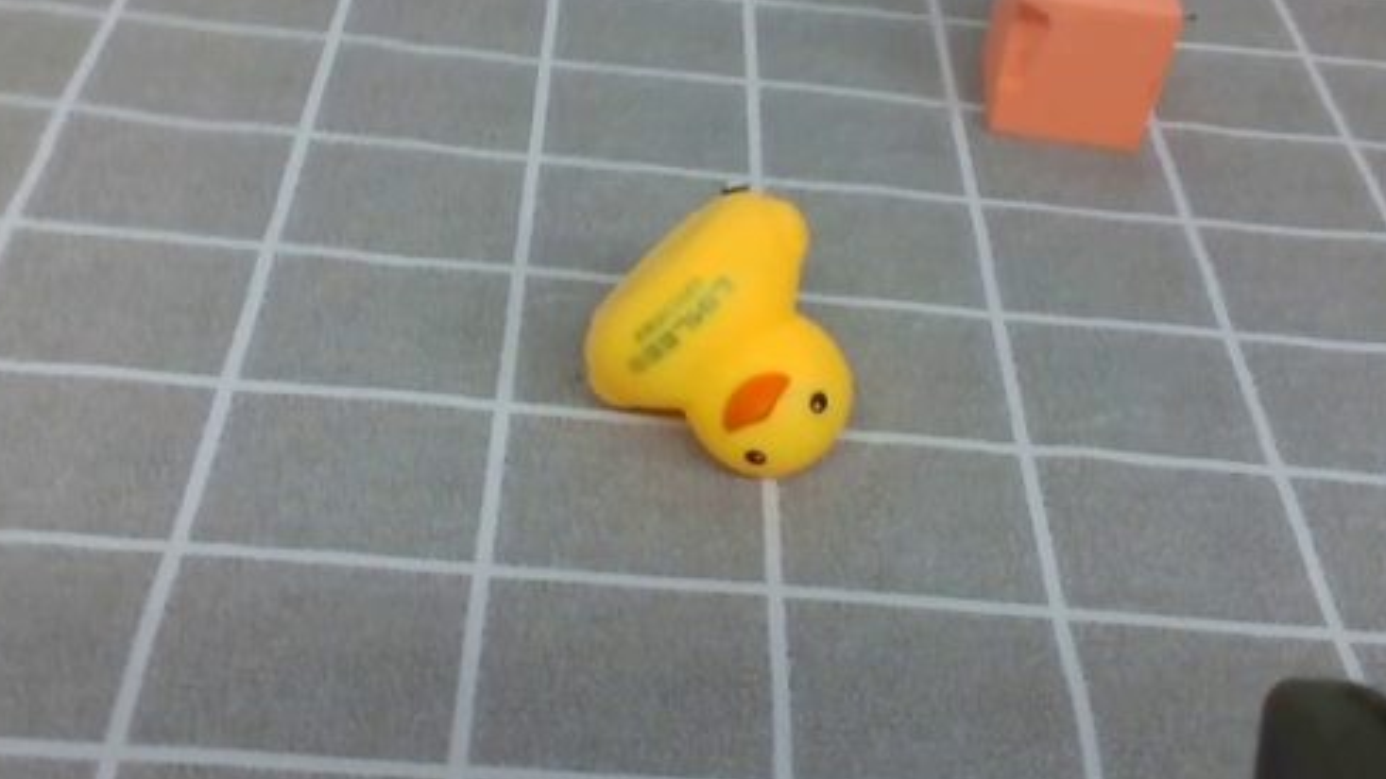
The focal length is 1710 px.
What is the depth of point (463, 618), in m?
0.279
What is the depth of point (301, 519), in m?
0.288
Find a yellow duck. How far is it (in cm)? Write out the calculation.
Pixel: (704, 335)
Edges: (649, 254), (834, 438)
Apparent span = sqrt((834 - 649)^2 + (438 - 254)^2) = 261 px
Physical span ≈ 4.7 cm
Depth = focal length * physical span / apparent span = 1710 * 4.7 / 261 = 30.8 cm
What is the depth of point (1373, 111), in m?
0.445
